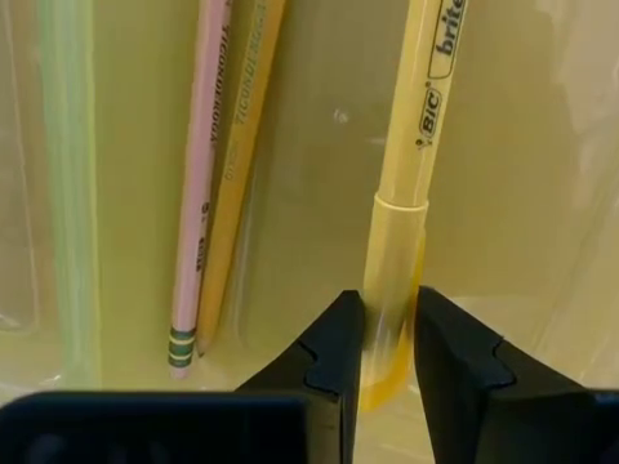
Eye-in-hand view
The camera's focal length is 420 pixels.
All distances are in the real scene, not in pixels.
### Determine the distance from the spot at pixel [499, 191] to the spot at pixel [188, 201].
They're about 3in apart.

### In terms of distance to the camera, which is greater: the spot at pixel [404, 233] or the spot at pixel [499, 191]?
It would be the spot at pixel [499, 191].

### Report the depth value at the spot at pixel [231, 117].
4in from the camera.

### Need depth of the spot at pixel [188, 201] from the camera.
4in, roughly.

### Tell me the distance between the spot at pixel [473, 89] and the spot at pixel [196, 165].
About 3in apart.

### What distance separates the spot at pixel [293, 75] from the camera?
4in from the camera.

